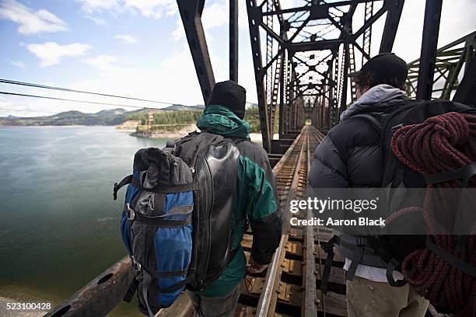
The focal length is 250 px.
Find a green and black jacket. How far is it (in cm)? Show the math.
Pixel: (246, 197)
Edge pixels: (237, 116), (242, 280)
Apparent span = sqrt((242 - 237)^2 + (280 - 116)^2) = 164 px
Actual span: about 72.4 cm
Depth = focal length * actual span / apparent span = 250 * 72.4 / 164 = 110.4 cm
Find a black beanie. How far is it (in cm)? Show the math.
Pixel: (229, 97)
Edge pixels: (213, 87), (244, 106)
Apparent span = sqrt((244 - 213)^2 + (106 - 87)^2) = 36 px
Actual span: about 16.9 cm
Depth = focal length * actual span / apparent span = 250 * 16.9 / 36 = 117.4 cm
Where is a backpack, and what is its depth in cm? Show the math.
Pixel: (179, 217)
Edge pixels: (152, 315), (199, 134)
Apparent span = sqrt((199 - 152)^2 + (315 - 134)^2) = 187 px
Actual span: about 63.6 cm
Depth = focal length * actual span / apparent span = 250 * 63.6 / 187 = 85.0 cm
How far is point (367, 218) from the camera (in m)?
1.037
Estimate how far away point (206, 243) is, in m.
0.921
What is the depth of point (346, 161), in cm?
107.0
